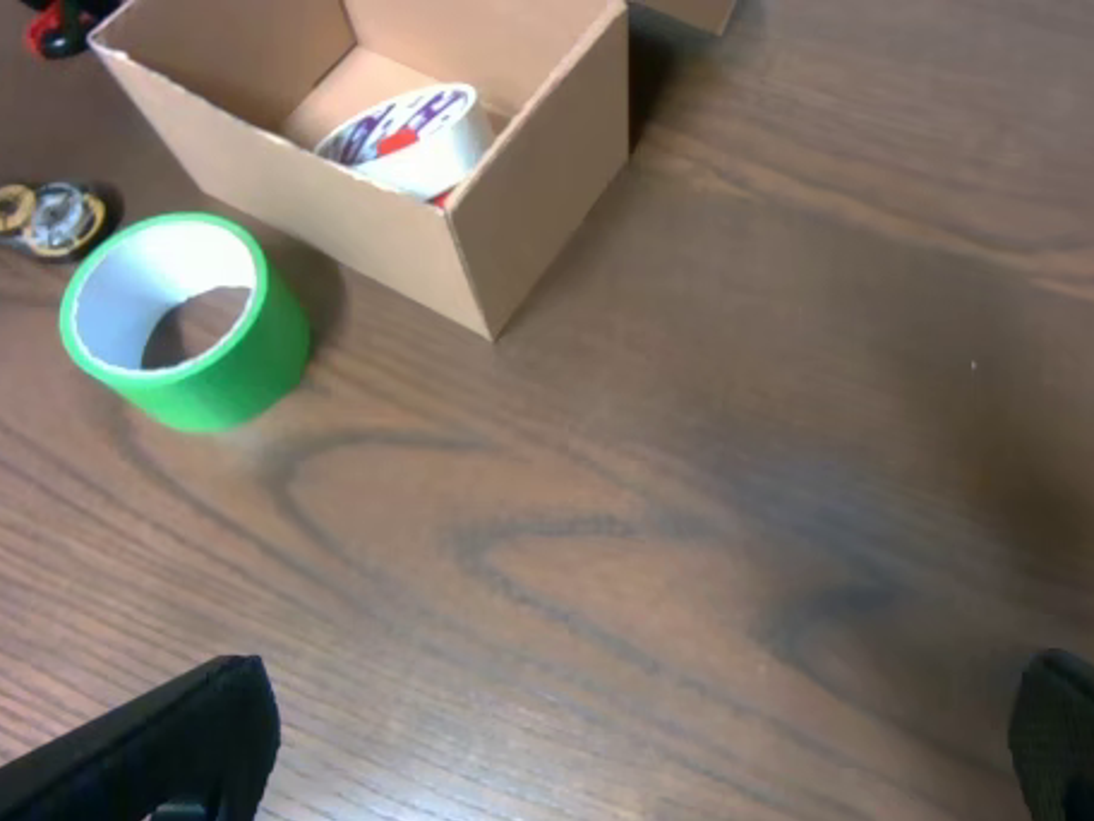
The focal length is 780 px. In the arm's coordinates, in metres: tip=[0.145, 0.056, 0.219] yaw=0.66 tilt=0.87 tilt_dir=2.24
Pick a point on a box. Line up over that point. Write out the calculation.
Box: at (243, 73)
Going straight down, the gripper lands at: (645, 768)
Offset right in the image ≈ -0.208 m
Offset up in the image ≈ 0.324 m
Image right, in the arm's axes = (cos(yaw), sin(yaw)) = (cos(0.66), sin(0.66)) = (0.790, 0.613)
Image up, in the arm's axes = (-sin(yaw), cos(yaw)) = (-0.613, 0.790)
Move = offset right × image right + offset up × image up = -0.208 × (0.790, 0.613) + 0.324 × (-0.613, 0.790) = (-0.363, 0.128) m
Goal = tip + move = (0.145, 0.056) + (-0.363, 0.128) = (-0.218, 0.184) m
Distance to move = √((-0.363)² + 0.128²) = 0.385 m
Lined up to begin with (within 0.02 m)? 0.385 ≥ 0.02, so no
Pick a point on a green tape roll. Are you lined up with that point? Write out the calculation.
Green tape roll: at (178, 255)
Going straight down, the gripper lands at: (645, 768)
Offset right in the image ≈ -0.221 m
Offset up in the image ≈ 0.219 m
Image right, in the arm's axes = (cos(yaw), sin(yaw)) = (cos(0.66), sin(0.66)) = (0.790, 0.613)
Image up, in the arm's axes = (-sin(yaw), cos(yaw)) = (-0.613, 0.790)
Move = offset right × image right + offset up × image up = -0.221 × (0.790, 0.613) + 0.219 × (-0.613, 0.790) = (-0.309, 0.038) m
Goal = tip + move = (0.145, 0.056) + (-0.309, 0.038) = (-0.164, 0.094) m
Distance to move = √((-0.309)² + 0.038²) = 0.311 m
Lined up (within 0.02 m)? 0.311 ≥ 0.02, so no
